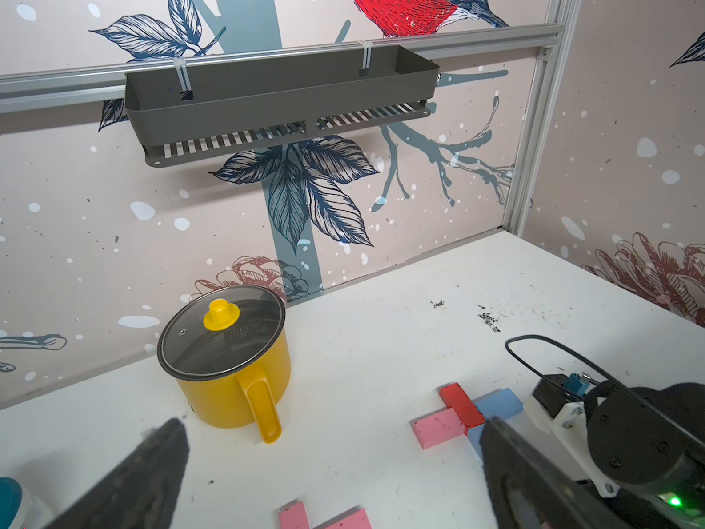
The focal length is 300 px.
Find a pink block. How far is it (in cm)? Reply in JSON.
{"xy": [441, 426], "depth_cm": 38.9}
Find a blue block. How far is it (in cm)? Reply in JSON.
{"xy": [500, 404], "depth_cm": 40.7}
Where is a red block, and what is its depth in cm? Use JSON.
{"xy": [453, 395], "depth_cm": 42.4}
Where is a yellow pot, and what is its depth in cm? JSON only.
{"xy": [222, 341], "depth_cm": 38.7}
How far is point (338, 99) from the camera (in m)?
0.38
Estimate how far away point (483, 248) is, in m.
0.74
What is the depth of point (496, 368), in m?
0.47
